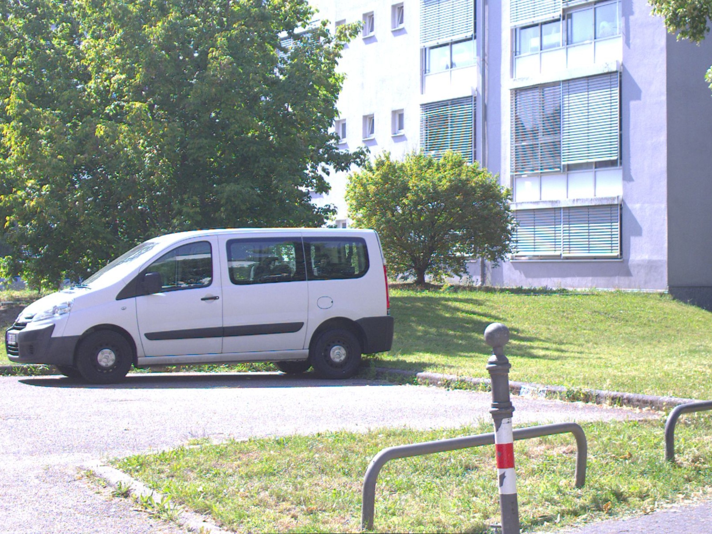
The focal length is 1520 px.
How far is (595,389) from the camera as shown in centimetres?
1519

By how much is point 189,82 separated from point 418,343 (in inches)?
265

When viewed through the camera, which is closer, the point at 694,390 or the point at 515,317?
the point at 694,390

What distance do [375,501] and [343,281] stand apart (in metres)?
12.0

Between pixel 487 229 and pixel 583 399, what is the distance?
768 inches

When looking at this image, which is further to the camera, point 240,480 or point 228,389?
point 228,389

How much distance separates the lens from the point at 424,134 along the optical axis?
43490 millimetres

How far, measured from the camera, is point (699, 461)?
32.8 feet

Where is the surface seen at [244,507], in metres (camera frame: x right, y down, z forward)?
(-0.61, 1.30, 8.29)

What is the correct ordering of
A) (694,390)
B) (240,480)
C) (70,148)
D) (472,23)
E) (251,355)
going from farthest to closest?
(472,23) > (70,148) > (251,355) > (694,390) > (240,480)

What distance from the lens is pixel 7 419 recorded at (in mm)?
13575

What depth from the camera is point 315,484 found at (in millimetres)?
8888

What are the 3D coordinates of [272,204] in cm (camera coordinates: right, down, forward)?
(-147, -110, 2694)

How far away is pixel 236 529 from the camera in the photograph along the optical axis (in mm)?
7645

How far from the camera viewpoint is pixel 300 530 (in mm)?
7642

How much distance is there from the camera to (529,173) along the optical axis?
1542 inches

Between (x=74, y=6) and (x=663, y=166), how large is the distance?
45.1ft

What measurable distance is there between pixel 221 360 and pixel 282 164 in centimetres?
819

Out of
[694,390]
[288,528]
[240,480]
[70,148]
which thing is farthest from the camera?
[70,148]

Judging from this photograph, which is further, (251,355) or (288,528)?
(251,355)

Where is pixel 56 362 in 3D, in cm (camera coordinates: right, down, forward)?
(-357, 112, 1817)

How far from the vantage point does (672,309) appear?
3080 centimetres

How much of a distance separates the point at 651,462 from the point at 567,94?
93.2 ft
